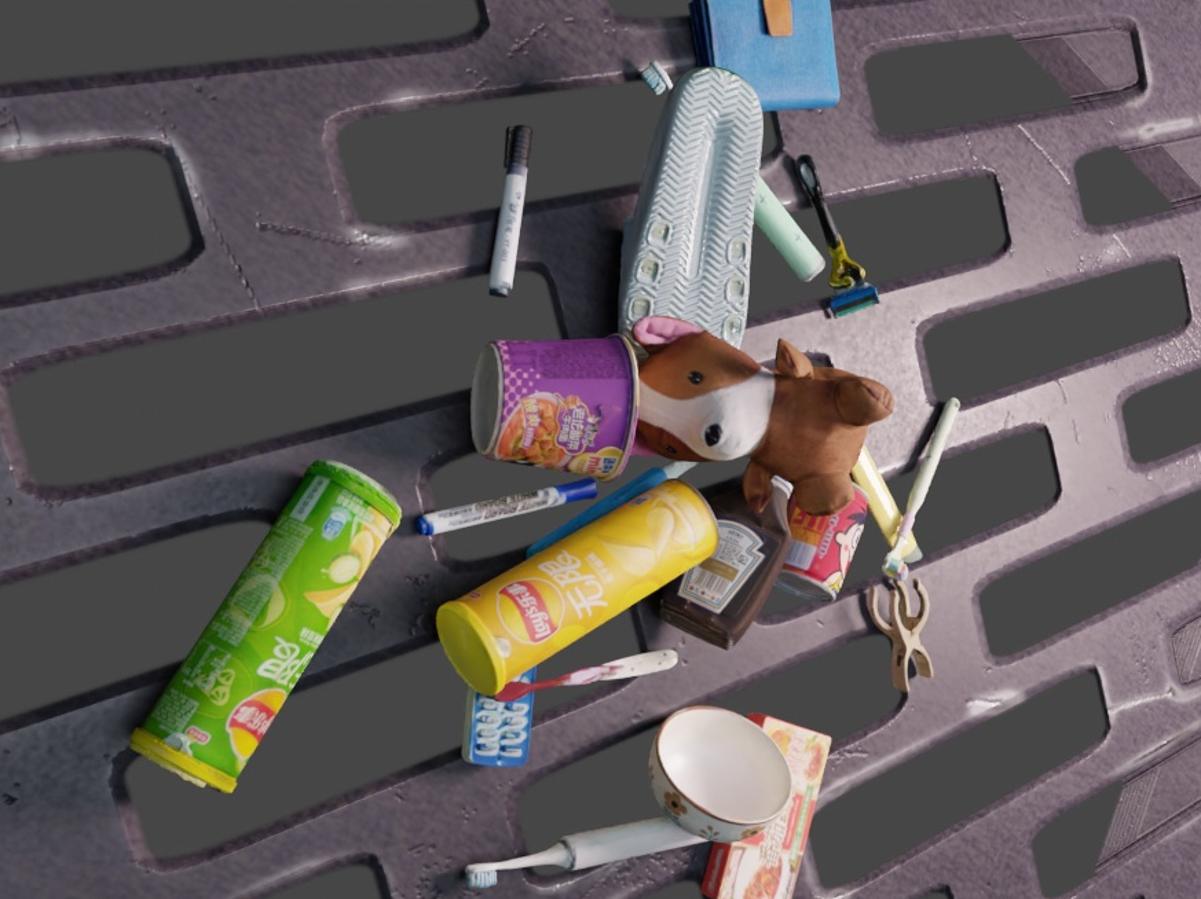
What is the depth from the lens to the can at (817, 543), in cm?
104.9
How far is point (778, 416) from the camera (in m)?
0.879
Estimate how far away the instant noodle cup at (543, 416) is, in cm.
90.7
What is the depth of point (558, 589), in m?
0.878
